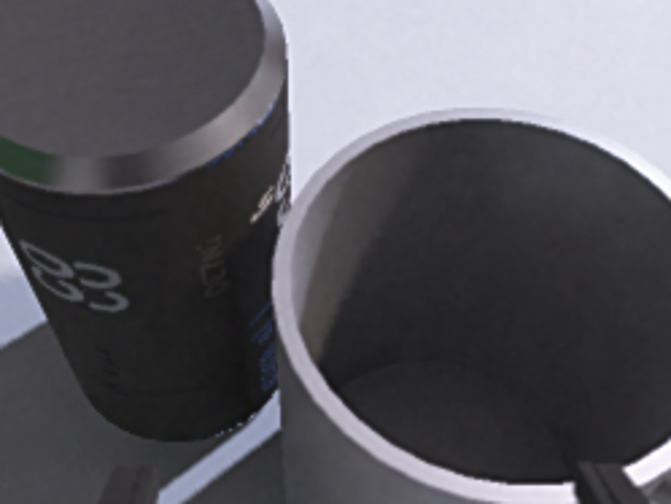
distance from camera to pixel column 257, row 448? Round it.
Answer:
The camera is 25 cm from pixel column 257, row 448.
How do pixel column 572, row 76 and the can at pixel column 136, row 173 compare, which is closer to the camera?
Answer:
The can at pixel column 136, row 173 is nearer.
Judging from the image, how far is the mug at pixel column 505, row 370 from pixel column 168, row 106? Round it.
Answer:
Somewhere around 14 cm.
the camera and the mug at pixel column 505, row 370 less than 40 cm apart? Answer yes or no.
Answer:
Yes
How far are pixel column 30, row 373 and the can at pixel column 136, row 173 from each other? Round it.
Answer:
13 cm
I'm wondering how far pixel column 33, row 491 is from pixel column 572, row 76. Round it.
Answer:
Somewhere around 24 cm.
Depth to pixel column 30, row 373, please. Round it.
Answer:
Roughly 26 cm from the viewpoint.
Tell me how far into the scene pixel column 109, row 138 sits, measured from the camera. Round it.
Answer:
Roughly 15 cm.
